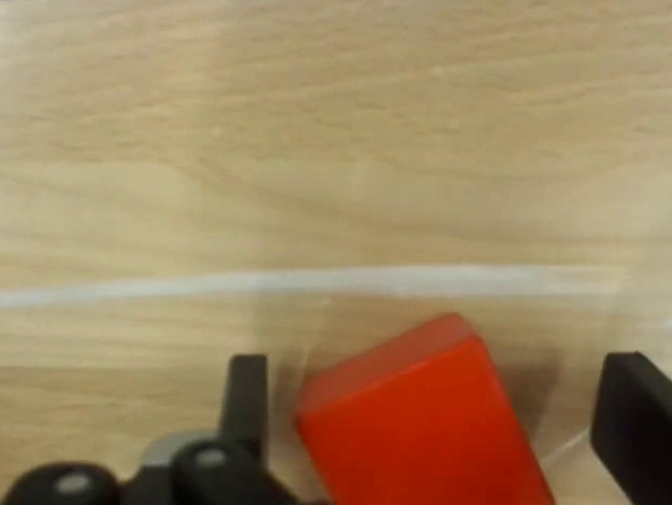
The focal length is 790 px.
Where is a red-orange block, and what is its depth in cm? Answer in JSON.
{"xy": [425, 450], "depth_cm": 14.5}
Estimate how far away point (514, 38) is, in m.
0.157
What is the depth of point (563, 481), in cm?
17.2
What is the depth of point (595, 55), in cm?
15.7
